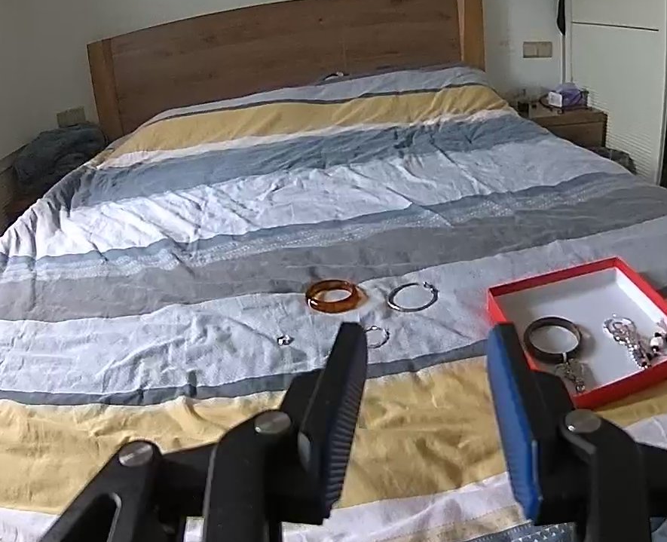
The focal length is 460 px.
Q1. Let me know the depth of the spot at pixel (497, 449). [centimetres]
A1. Approx. 40.2 cm

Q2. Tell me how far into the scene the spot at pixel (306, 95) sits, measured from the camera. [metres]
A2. Approx. 1.687 m

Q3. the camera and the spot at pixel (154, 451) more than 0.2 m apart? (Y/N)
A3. N

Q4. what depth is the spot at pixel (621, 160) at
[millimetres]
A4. Approx. 1672 mm

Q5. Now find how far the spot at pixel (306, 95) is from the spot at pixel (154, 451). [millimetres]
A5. Approx. 1755 mm

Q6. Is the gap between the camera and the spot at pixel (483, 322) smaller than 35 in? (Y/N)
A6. Y

